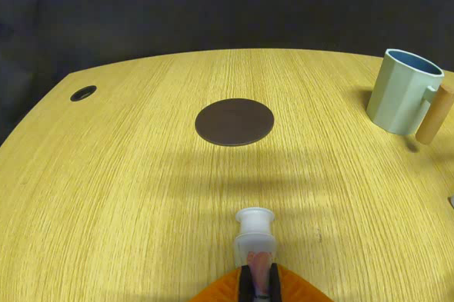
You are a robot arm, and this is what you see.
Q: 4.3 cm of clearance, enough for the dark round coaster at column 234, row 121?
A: No.
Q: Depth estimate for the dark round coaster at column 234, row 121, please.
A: The depth is 303 mm.
